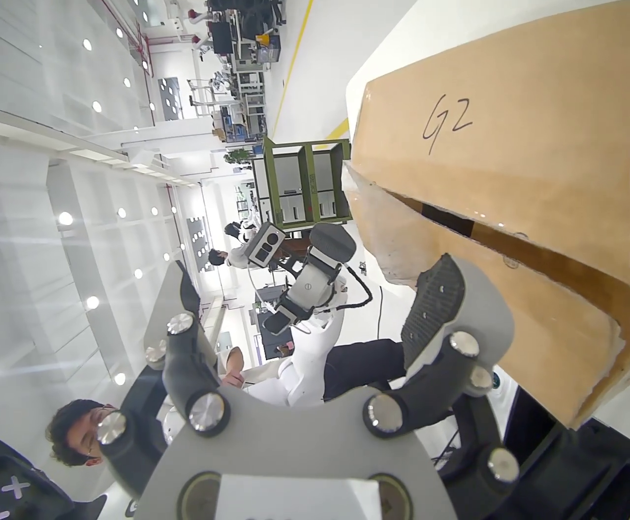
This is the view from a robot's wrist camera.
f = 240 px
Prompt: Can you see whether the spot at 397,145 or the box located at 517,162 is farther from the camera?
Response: The spot at 397,145.

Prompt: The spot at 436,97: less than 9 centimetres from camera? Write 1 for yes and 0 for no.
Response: 0

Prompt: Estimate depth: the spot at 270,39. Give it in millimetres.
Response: 3635 millimetres.

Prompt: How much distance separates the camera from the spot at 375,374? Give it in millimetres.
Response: 988 millimetres.

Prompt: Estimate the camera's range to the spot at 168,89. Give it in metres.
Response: 5.460 metres.

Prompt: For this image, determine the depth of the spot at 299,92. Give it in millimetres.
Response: 3063 millimetres.

